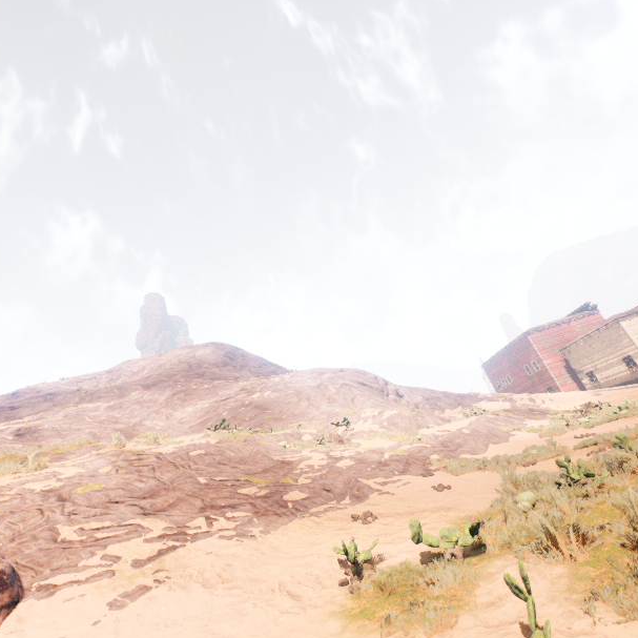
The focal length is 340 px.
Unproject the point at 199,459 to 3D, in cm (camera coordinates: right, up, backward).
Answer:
(-341, -405, -963)

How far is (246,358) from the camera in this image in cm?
4161

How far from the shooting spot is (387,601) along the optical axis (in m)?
3.27

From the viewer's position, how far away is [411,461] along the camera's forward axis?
11.2 m

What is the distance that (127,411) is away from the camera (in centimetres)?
2235

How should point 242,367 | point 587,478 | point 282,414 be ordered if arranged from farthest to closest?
1. point 242,367
2. point 282,414
3. point 587,478

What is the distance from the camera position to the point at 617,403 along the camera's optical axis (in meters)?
21.2

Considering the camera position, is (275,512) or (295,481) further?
(295,481)

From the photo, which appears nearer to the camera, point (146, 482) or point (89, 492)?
point (89, 492)

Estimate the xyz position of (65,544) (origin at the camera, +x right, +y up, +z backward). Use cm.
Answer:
(-410, -368, -550)

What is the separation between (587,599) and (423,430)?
14.0 meters

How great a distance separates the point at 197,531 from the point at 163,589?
1.88 meters

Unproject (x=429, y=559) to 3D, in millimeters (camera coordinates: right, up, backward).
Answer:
(1319, -2889, -4026)

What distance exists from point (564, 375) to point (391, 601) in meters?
54.1

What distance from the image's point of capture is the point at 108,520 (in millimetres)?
6316

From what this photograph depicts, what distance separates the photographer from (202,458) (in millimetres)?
9728

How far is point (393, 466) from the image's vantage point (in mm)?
10765

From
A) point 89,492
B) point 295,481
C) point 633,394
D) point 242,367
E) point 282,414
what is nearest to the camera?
point 89,492

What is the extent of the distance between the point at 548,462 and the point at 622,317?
4018 cm

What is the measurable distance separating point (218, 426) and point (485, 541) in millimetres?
16436

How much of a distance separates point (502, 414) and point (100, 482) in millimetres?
21533

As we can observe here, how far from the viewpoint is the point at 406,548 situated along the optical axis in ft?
15.1

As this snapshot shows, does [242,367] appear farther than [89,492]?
Yes
